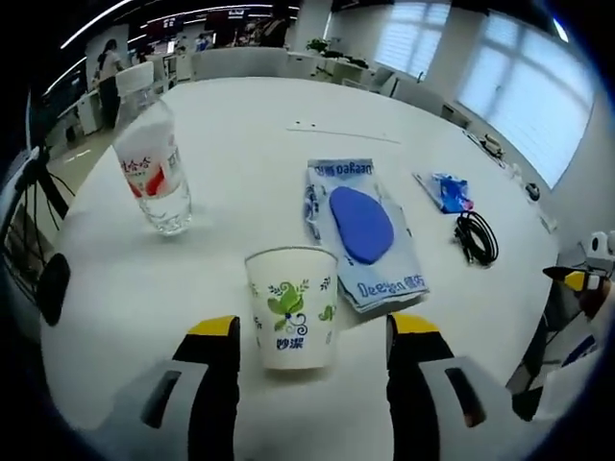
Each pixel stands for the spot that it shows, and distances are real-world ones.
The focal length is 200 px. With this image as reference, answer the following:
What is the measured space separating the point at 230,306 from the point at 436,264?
0.829ft

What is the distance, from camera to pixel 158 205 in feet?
0.480

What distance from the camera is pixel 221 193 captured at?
239 mm

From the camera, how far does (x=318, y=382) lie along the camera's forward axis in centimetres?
13.3

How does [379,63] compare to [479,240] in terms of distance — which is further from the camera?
[379,63]

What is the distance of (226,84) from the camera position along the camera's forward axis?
58.9 centimetres

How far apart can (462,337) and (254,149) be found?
16.30 inches

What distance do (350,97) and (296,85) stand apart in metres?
0.215

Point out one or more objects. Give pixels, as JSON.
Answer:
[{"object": "potted plant", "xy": [320, 46]}, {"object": "person", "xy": [104, 71]}]

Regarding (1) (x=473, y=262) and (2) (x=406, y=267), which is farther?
(1) (x=473, y=262)

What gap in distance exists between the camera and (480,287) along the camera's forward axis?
224 mm

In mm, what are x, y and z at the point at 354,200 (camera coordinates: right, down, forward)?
(53, -37, 257)

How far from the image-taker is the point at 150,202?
0.140 meters

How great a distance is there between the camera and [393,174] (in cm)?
34.7

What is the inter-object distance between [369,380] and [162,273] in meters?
0.222

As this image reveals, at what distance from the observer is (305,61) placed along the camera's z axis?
2237 mm

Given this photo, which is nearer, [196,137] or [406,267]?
[406,267]

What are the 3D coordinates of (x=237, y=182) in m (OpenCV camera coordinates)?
(-0.101, -0.062, 0.255)
